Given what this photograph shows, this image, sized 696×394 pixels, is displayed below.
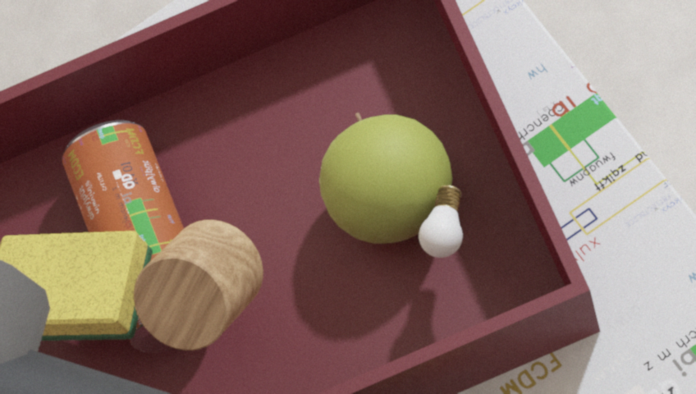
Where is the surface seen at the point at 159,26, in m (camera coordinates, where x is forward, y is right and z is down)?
(1.514, -0.111, -0.100)

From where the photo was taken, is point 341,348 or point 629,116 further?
point 629,116

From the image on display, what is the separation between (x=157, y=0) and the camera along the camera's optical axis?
8.604ft

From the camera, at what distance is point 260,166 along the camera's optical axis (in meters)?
1.55

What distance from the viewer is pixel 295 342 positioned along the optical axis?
1.51 meters

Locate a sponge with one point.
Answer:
(83, 280)

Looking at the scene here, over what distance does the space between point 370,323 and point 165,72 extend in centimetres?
20.2

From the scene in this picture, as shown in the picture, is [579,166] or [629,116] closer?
[579,166]

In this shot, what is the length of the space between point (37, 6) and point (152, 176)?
1162mm

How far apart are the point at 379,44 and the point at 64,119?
0.647 ft

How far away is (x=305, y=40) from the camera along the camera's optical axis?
1576 mm

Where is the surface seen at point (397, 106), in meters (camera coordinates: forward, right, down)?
(1.550, 0.030, -0.055)

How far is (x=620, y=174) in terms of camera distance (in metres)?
1.51

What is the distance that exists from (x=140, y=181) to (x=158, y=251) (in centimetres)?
4.7

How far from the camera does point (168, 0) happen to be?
8.597ft

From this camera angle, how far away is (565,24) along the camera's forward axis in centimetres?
253.7

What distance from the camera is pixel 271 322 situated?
151.4 cm

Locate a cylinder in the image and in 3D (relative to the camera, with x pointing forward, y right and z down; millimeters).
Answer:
(198, 285), at (1406, -82, 48)
